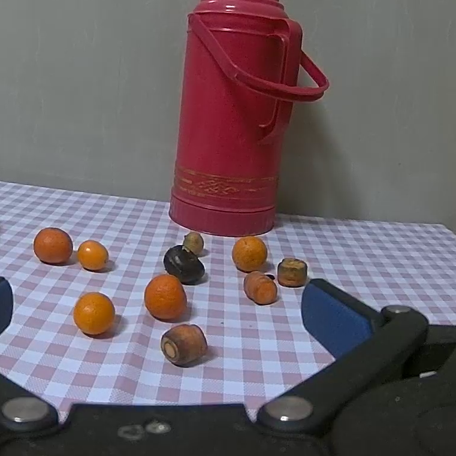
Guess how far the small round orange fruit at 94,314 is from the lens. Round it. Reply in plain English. The small round orange fruit at 94,314 sits about 0.33 m away.
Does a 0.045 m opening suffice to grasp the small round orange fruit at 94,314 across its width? Yes
